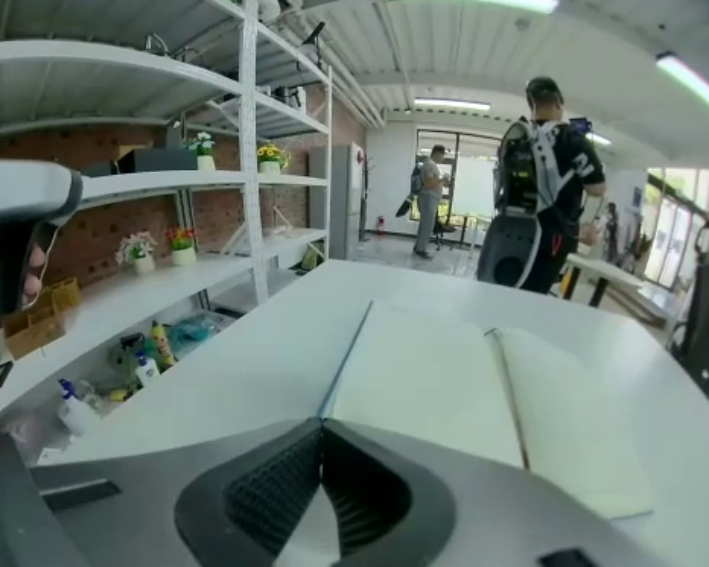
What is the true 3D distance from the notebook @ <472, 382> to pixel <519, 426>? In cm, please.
The distance from the notebook @ <472, 382> to pixel <519, 426> is 5.8 cm.
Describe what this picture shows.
A wide-angle view from a gripper shows an open notebook with blank pages on a white table, with white shelves holding potted flowers on the left and people wearing backpacks in the background.
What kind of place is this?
An indoor workshop or lab space
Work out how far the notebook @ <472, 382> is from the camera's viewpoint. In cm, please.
Along the camera's viewing axis, the notebook @ <472, 382> is 19.6 cm out.
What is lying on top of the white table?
An open notebook
